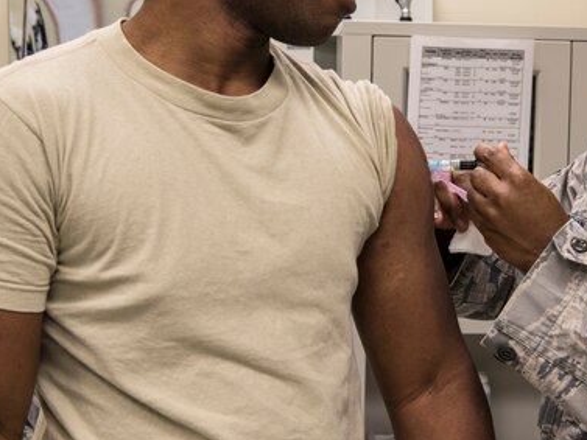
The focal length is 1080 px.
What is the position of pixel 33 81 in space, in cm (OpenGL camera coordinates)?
(-25, 14, -109)

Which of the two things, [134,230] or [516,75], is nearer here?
[134,230]

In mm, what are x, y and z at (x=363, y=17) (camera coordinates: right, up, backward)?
(164, 476, -2534)

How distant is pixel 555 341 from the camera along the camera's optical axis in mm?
1279

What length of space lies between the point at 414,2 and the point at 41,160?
1.64 meters

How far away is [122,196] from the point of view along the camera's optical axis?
1.08 meters

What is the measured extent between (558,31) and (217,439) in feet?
4.77

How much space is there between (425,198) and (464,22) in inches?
52.1

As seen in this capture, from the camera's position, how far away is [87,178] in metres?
1.07

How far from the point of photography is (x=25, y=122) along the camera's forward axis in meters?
1.06

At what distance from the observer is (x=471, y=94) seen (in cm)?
226

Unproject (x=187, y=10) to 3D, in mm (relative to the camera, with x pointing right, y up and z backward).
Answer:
(-114, 229, -1195)

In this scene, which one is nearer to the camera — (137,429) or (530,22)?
(137,429)

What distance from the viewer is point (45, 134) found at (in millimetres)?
1066

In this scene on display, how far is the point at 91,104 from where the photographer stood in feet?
3.63

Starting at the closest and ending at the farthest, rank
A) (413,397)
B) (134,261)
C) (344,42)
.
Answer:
1. (134,261)
2. (413,397)
3. (344,42)

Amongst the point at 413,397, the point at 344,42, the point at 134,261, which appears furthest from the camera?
the point at 344,42

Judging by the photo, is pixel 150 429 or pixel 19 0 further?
pixel 19 0

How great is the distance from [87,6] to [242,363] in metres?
1.65

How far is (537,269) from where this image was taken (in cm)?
129

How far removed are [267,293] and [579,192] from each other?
2.42ft

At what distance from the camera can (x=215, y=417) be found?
3.57ft

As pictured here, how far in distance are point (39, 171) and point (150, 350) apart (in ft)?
0.66
